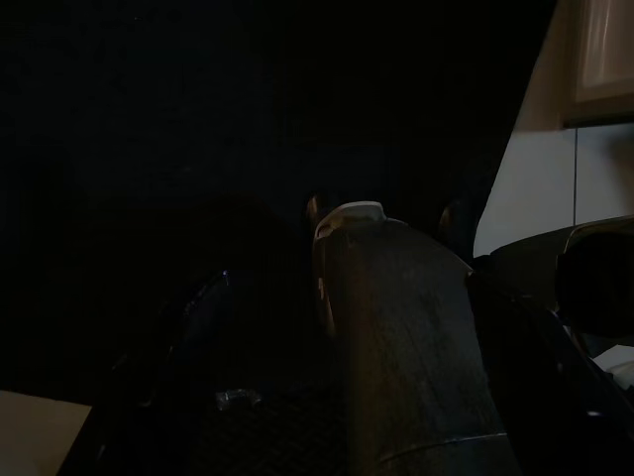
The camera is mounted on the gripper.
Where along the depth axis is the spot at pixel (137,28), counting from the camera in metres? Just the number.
0.524
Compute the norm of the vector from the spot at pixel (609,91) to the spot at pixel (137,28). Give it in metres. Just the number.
0.661
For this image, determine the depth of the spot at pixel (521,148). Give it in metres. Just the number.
0.655
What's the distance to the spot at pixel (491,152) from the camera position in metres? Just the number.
0.641
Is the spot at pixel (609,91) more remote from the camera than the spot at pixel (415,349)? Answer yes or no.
yes
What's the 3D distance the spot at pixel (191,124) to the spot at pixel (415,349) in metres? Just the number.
0.515
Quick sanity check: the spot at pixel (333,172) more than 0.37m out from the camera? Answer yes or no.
yes
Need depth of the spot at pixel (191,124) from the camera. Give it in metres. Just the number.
0.561
